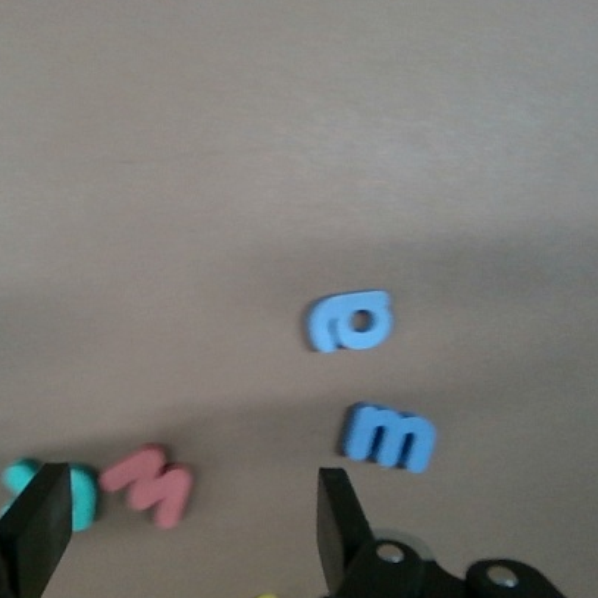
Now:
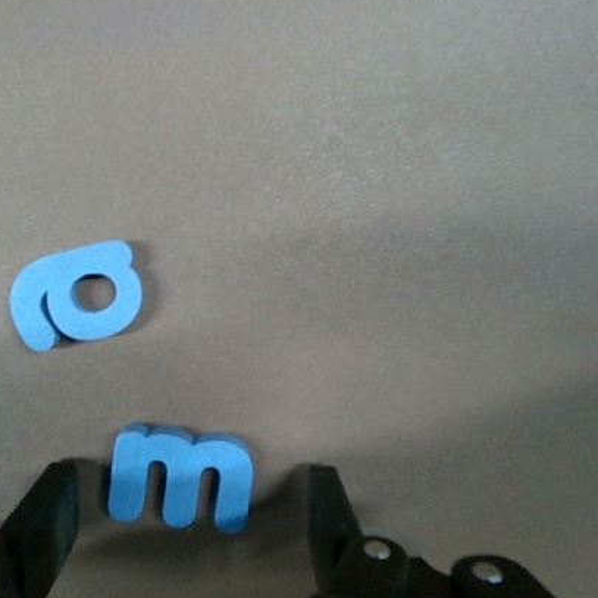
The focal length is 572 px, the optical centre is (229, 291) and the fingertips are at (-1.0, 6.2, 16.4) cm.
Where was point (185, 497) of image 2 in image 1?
[393, 449]
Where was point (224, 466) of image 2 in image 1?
[419, 433]
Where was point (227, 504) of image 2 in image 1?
[416, 456]
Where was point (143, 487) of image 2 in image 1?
[370, 440]
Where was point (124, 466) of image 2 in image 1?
[361, 426]
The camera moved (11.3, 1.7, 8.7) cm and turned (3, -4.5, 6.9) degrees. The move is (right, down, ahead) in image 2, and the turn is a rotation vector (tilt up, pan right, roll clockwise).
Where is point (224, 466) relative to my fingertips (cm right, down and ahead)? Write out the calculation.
Same point in image 1: (419, 433)
Lens distortion: small
With the camera's turn undone = (419, 433) rotated by (-3, 4.5, -6.9) degrees = (492, 442)
Shift in x = 492 - 224 = 268 px
Pixels from centre = 492 - 229 = 263 px
Depth = (focal length * move right - pixels from centre * move ahead) / shift = (572 * 11.3 - 263 * 8.7) / 268 = (6463.6 - 2288.1) / 268 = 4175.5 / 268 = 15.6 cm
Right of the camera = (x - centre x) * depth / focal length = (224 - 229) * 15.6 / 572 = -0.1 cm
Down from the camera = (y - centre y) * depth / focal length = (466 - 291) * 15.6 / 572 = 4.8 cm
From the fingertips = (right, down, depth) - fingertips = (-0.1, 4.8, 15.6) - (-1.0, 6.2, 16.4) = (0.9, -1.4, -0.8) cm
Between the fingers? maybe
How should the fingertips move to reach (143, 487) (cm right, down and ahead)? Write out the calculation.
Same point in image 1: (370, 440)
Lens distortion: small
With the camera's turn undone = (370, 440) rotated by (-3, 4.5, -6.9) degrees = (441, 455)
Shift in x = 441 - 143 = 298 px
Pixels from centre = 441 - 229 = 212 px
Depth = (focal length * move right - pixels from centre * move ahead) / shift = (572 * 11.3 - 212 * 8.7) / 298 = (6463.6 - 1844.4) / 298 = 4619.2 / 298 = 15.5 cm
Right of the camera = (x - centre x) * depth / focal length = (143 - 229) * 15.5 / 572 = -2.3 cm
Down from the camera = (y - centre y) * depth / focal length = (487 - 291) * 15.5 / 572 = 5.3 cm
From the fingertips = (right, down, depth) - fingertips = (-2.3, 5.3, 15.5) - (-1.0, 6.2, 16.4) = (-1.3, -0.9, -0.9) cm
Between the fingers? yes
